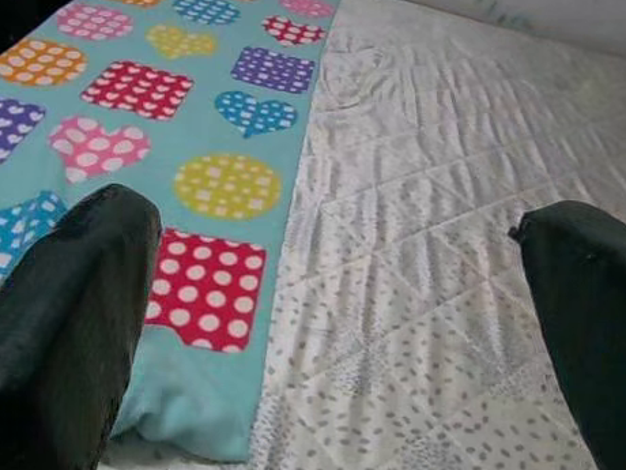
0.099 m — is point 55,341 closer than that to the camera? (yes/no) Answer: yes
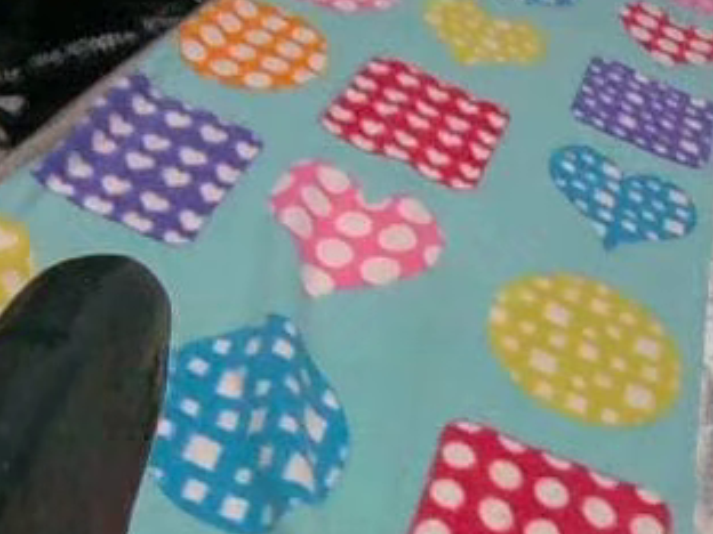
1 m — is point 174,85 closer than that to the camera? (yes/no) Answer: yes
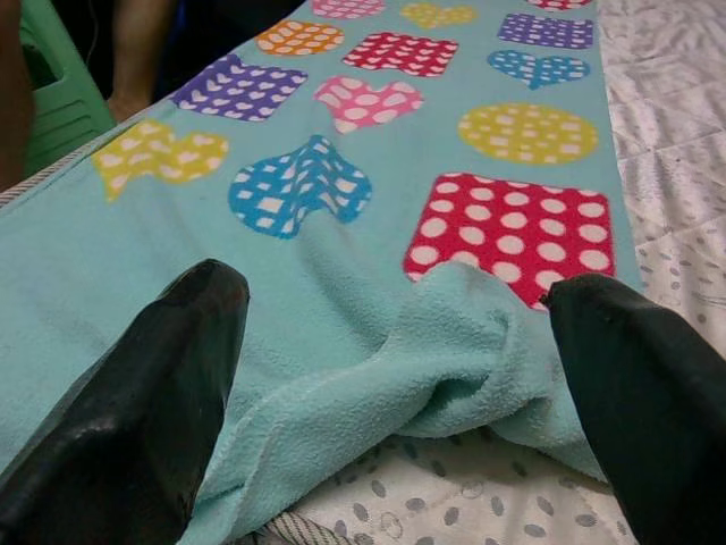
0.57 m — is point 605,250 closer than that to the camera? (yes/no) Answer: yes
